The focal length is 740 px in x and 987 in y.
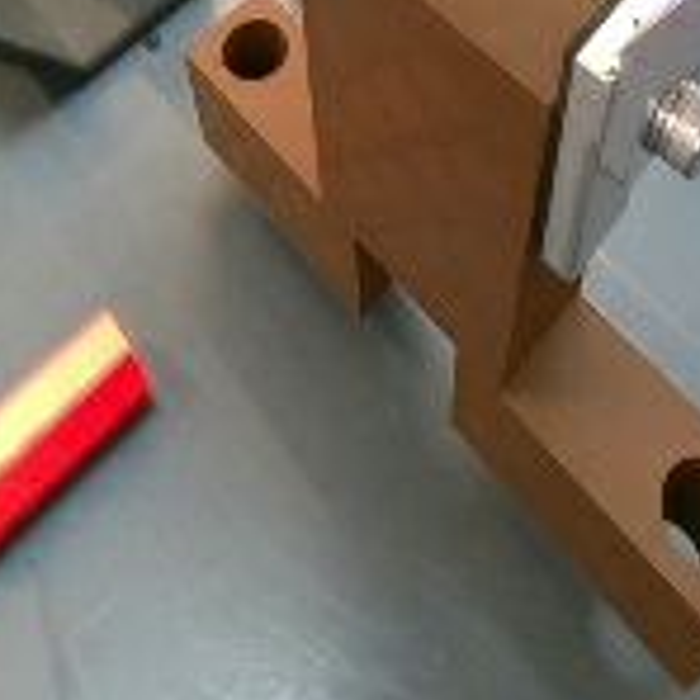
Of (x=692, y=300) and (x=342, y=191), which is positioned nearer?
(x=342, y=191)

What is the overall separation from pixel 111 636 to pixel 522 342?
4.69 inches

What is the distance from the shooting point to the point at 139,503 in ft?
0.69

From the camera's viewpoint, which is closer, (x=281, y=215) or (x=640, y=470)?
(x=640, y=470)

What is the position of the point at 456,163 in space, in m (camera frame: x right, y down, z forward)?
(0.020, -0.026, 0.133)

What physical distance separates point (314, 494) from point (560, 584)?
69 mm

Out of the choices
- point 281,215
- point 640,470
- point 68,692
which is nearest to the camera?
point 640,470

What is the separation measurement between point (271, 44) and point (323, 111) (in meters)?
0.07

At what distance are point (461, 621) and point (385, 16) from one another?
0.12m

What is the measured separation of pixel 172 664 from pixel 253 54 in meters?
0.13

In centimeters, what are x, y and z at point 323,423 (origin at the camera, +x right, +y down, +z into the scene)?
(-0.7, 1.5, 21.6)

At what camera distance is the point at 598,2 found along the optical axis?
0.11m

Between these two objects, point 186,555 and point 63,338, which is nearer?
point 186,555

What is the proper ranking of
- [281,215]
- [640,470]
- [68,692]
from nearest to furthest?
[640,470] < [68,692] < [281,215]

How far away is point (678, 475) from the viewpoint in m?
0.17

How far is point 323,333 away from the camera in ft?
0.74

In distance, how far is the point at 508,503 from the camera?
8.10 inches

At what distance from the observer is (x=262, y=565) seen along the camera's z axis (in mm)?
203

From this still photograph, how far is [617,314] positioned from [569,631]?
0.07m

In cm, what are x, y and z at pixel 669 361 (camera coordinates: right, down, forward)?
(9.7, 0.3, 21.9)

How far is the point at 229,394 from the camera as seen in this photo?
0.723 ft

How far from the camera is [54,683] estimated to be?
0.20 m

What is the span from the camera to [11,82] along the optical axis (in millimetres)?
266
